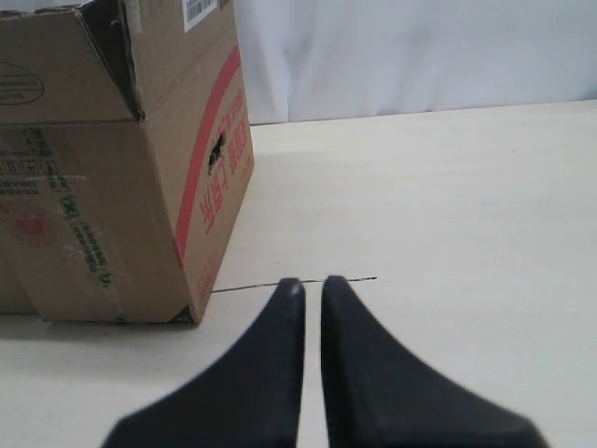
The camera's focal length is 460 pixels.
The range from the camera to the narrower box at (122, 187) is 0.30 m.
Of the spot at pixel (48, 172) and the spot at pixel (384, 67), the one nearer the lens is the spot at pixel (48, 172).
Of the spot at pixel (61, 98) and the spot at pixel (394, 240), the one farther from the camera is the spot at pixel (394, 240).
In camera coordinates, the spot at pixel (503, 230) has a depth of 0.44 m.
In camera coordinates, the spot at pixel (459, 351) has a depth of 0.33 m.
